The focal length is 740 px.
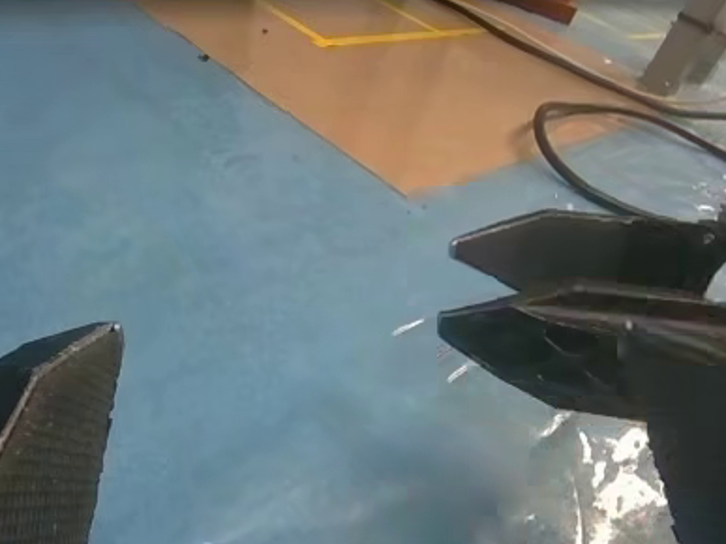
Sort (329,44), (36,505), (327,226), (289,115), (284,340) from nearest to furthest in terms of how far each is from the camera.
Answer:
(36,505) < (284,340) < (327,226) < (289,115) < (329,44)

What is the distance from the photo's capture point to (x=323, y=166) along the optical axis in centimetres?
36.6

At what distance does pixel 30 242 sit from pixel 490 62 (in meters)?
0.45

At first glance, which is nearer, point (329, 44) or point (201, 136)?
point (201, 136)

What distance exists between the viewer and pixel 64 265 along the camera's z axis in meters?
0.24

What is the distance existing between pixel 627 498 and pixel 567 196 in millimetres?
221

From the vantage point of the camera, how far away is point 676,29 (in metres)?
0.66

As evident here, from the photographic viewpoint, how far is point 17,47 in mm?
363

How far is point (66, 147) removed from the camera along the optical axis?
11.95 inches

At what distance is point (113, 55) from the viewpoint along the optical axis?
0.39 metres

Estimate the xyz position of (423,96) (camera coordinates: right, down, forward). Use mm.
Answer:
(38, -115, 491)

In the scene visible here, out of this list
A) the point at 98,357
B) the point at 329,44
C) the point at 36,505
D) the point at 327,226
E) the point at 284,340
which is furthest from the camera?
the point at 329,44

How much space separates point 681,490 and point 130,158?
0.27 m

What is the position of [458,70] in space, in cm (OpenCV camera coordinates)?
(7.0, -15.0, 56.2)

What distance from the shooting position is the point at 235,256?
280mm

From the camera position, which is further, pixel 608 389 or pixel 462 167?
pixel 462 167

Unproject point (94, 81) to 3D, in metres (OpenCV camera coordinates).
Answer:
(-0.134, -0.096, 0.360)

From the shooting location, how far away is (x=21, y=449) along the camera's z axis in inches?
2.72

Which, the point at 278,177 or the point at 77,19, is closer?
the point at 278,177

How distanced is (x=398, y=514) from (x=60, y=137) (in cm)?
21.3

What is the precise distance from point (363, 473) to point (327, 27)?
1.347 feet

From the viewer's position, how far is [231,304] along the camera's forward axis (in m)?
0.26

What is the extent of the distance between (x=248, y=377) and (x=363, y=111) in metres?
0.25
